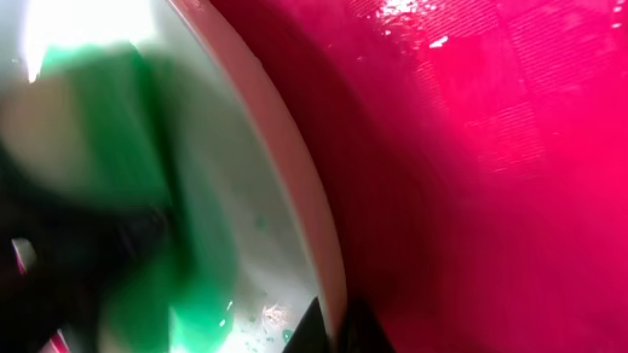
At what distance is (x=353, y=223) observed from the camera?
0.293 ft

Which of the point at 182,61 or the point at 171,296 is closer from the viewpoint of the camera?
the point at 182,61

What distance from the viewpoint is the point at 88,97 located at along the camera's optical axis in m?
0.117

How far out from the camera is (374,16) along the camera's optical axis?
0.071 m

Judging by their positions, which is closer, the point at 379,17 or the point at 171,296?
the point at 379,17

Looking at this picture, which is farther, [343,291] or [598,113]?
[343,291]

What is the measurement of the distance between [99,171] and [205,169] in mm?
39

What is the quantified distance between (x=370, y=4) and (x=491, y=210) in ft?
0.144

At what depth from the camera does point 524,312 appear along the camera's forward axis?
0.071 metres

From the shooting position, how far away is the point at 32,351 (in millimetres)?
107

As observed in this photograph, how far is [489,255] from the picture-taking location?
0.237ft

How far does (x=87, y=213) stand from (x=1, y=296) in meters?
0.026

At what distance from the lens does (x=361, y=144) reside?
0.082 m

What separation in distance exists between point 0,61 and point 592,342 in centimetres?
18.1

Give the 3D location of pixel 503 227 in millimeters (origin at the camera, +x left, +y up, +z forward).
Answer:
(-34, -9, 69)

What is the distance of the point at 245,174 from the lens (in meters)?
0.097

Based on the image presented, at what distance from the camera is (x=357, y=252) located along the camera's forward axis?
0.299 ft

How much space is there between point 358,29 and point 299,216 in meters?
0.038

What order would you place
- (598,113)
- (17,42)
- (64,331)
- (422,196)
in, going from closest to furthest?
(598,113)
(422,196)
(64,331)
(17,42)

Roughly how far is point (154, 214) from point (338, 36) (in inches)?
2.82

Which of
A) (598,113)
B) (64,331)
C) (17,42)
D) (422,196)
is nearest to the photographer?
(598,113)

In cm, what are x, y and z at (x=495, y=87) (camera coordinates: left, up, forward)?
(-3.0, 1.5, 6.3)

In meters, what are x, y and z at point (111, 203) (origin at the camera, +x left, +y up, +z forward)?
(0.055, -0.007, 0.111)
